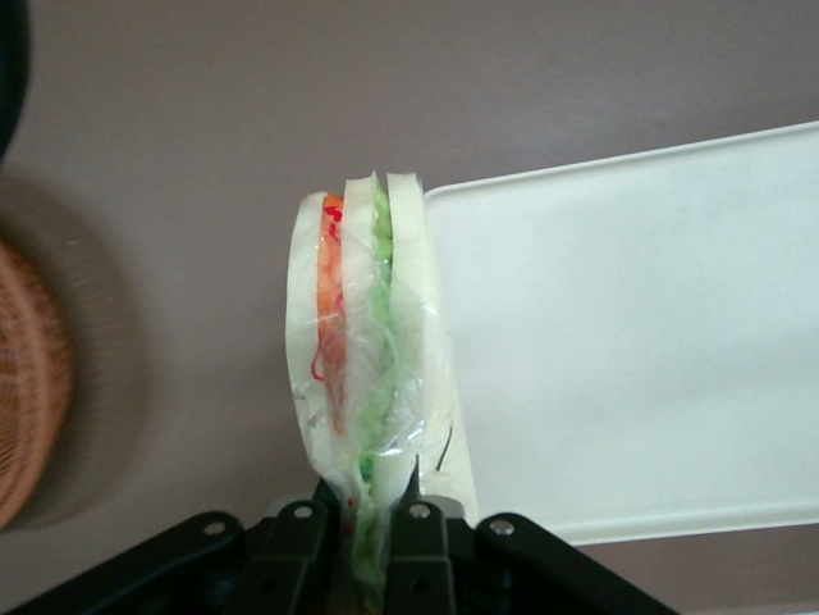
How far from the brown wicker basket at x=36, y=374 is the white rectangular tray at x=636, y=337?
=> About 0.399 m, straight-line.
